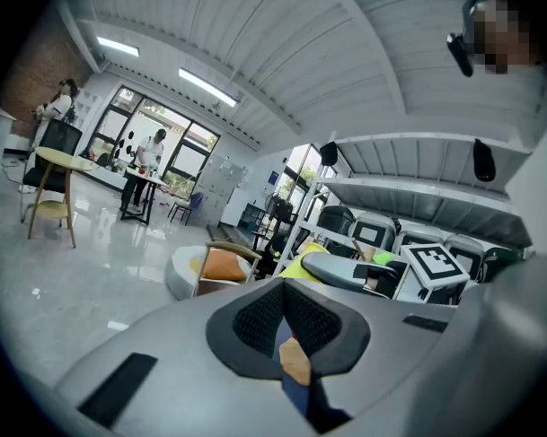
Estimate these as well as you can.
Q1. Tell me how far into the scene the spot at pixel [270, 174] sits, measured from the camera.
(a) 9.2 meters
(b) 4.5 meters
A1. b

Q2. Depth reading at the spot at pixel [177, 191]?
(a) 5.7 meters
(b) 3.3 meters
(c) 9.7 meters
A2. b

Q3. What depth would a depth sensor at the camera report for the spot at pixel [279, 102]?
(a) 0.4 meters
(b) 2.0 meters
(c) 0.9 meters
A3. b

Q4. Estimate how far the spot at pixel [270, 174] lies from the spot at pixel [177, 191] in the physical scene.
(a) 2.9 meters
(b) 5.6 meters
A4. a

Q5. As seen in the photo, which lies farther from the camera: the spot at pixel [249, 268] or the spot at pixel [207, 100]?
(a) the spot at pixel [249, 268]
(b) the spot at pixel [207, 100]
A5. b

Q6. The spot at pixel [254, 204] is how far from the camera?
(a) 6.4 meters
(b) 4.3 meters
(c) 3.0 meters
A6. b

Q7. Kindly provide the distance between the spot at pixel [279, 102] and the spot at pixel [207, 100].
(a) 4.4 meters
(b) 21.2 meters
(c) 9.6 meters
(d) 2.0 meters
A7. d

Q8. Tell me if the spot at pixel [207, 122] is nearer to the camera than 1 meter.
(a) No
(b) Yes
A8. a

